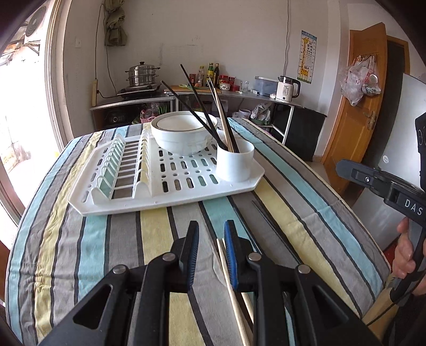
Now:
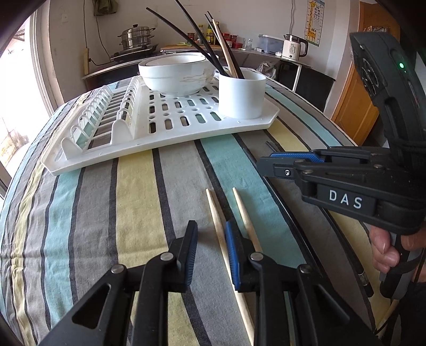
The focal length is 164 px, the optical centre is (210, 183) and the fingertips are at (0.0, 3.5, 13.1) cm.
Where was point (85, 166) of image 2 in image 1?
[112, 213]
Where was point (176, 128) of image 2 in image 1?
[184, 190]
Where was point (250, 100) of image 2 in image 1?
[241, 169]
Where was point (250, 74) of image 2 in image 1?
[242, 143]
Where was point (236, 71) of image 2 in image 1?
[231, 140]
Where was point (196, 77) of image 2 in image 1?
[199, 142]
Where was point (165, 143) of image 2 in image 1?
[176, 203]
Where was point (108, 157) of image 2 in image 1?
[132, 210]
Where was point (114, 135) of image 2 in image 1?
[136, 192]
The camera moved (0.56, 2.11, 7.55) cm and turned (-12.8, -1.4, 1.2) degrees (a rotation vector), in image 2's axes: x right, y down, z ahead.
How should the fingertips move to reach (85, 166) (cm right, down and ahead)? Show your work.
In image 1: (112, 213)
Lens distortion: too large to triangulate
Depth by eye: about 15.7 cm
Right of the camera: about -15.3 cm
Down from the camera: about -2.0 cm
Offset = (right, down, depth) - fingertips = (-15.3, -2.0, 15.7) - (0.0, 3.5, 13.1) = (-15.3, -5.5, 2.6) cm
Between the fingers? no
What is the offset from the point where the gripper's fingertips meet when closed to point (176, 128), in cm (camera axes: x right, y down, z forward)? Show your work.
In image 1: (184, 190)
Lens distortion: too large to triangulate
Depth by eye: about 20.2 cm
Right of the camera: about -4.4 cm
Down from the camera: about -7.1 cm
Offset = (right, down, depth) - fingertips = (-4.4, -7.1, 20.2) - (0.0, 3.5, 13.1) = (-4.4, -10.6, 7.1) cm
Between the fingers? no
